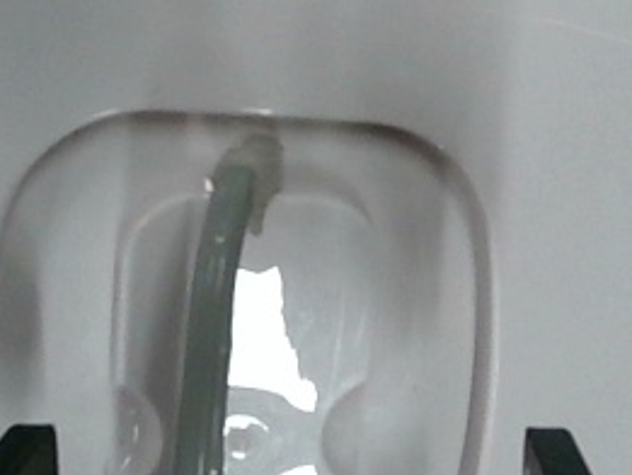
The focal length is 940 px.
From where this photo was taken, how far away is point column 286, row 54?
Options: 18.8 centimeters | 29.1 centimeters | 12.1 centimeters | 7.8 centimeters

18.8 centimeters

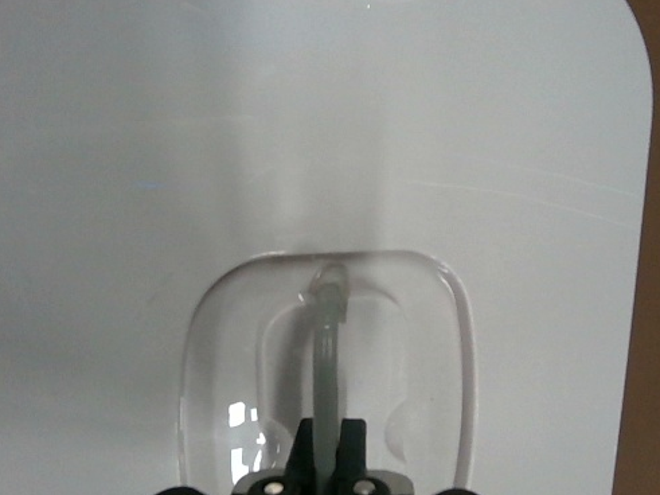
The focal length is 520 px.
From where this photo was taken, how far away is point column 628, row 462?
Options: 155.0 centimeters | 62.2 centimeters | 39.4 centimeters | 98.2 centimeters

39.4 centimeters

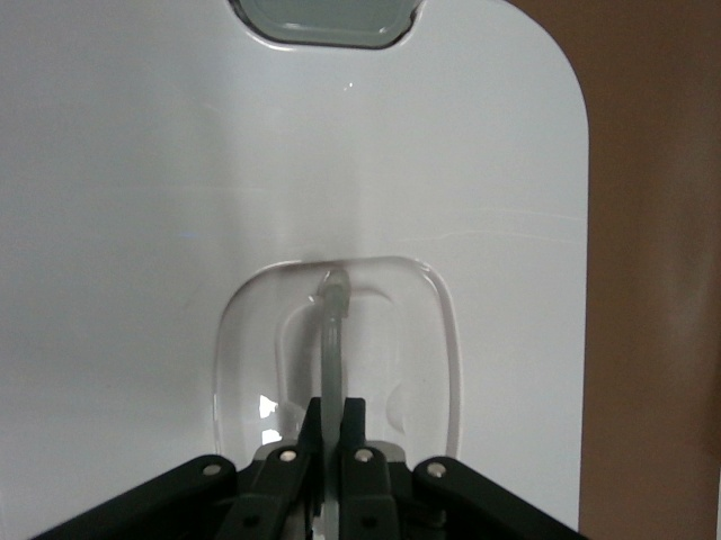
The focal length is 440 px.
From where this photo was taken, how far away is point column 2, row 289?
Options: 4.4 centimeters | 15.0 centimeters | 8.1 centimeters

15.0 centimeters

